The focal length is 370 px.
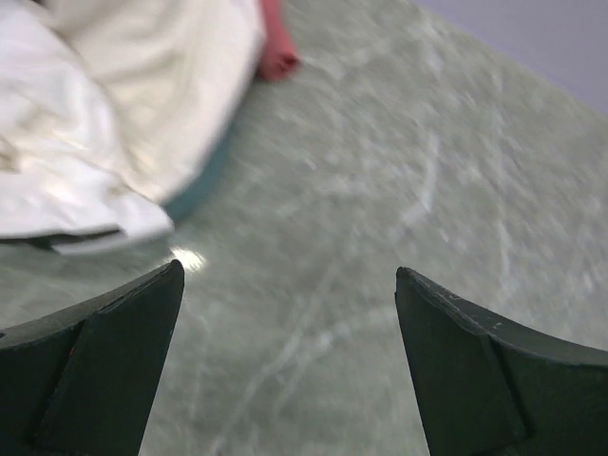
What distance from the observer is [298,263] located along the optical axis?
0.37 meters

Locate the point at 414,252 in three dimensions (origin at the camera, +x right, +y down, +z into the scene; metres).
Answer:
(0.124, 0.024, 0.412)

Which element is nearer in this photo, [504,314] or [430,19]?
[504,314]

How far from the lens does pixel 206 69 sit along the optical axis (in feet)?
0.91

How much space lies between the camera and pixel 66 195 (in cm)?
23.3

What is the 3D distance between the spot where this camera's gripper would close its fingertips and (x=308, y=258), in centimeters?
22.3

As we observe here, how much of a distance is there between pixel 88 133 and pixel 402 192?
310mm

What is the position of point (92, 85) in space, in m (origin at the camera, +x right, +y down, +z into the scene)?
(-0.143, -0.099, 0.251)

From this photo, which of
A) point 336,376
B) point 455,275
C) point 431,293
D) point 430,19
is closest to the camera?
point 431,293

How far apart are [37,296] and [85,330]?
268 millimetres

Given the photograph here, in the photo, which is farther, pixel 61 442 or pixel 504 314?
pixel 504 314

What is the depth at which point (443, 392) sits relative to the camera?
0.324ft

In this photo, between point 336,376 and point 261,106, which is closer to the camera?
point 336,376

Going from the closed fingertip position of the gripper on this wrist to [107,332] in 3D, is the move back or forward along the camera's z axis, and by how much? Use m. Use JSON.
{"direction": "back", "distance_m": 0.056}

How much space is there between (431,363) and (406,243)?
313 mm

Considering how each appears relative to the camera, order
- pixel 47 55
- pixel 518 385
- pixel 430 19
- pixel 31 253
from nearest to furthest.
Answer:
pixel 518 385, pixel 47 55, pixel 31 253, pixel 430 19

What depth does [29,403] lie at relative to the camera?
0.220 ft

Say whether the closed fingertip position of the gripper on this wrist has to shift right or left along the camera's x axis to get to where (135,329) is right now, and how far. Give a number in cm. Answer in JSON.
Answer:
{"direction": "left", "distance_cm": 4.3}

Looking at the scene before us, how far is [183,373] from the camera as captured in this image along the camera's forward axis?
1.042ft

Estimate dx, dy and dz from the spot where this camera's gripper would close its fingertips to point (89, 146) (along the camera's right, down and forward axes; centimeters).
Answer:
(-13.8, -7.4, 10.1)

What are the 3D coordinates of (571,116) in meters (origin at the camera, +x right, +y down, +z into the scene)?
(0.394, -0.167, 0.538)

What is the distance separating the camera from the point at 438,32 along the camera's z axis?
1.591ft

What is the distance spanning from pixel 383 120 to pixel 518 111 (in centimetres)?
21.8

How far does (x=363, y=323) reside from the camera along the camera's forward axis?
1.239ft

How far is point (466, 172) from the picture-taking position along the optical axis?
456 mm

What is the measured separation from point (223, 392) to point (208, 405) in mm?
16

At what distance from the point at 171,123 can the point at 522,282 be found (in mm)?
433
